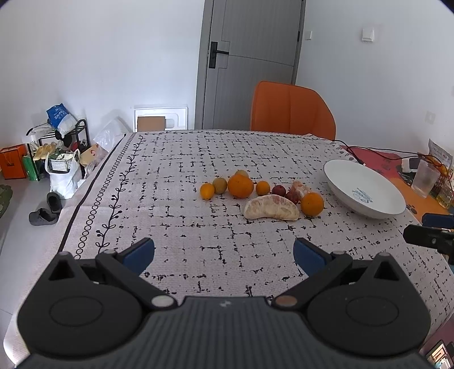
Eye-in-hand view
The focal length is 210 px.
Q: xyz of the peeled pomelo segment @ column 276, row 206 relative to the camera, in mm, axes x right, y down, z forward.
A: [79, 27, 318]
